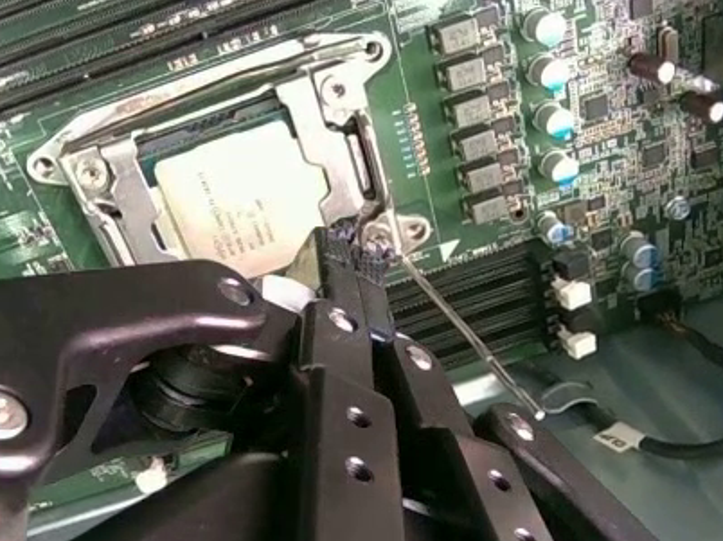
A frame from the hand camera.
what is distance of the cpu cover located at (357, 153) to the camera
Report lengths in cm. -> approx. 20.1cm
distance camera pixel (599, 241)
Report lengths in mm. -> approx. 237mm
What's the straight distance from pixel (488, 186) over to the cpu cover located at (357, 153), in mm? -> approx. 40mm
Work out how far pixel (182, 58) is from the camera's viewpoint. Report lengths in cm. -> approx. 18.3cm
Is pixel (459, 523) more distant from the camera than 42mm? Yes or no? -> yes
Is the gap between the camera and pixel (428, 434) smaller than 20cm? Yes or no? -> yes
